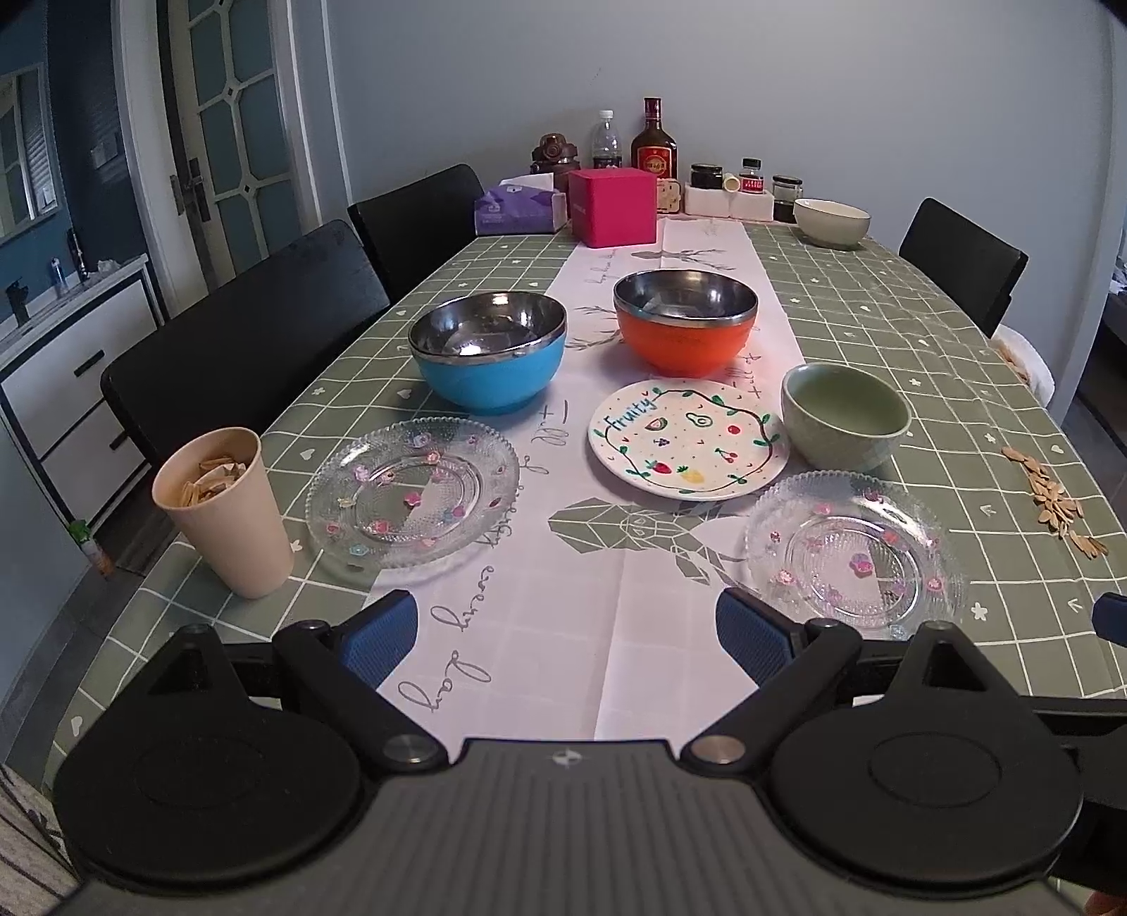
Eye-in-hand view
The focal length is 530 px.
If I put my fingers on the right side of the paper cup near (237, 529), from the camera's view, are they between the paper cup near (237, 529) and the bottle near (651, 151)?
Yes.
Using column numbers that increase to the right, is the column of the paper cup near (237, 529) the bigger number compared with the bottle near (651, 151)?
No.
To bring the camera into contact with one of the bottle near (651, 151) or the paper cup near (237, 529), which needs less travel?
The paper cup.
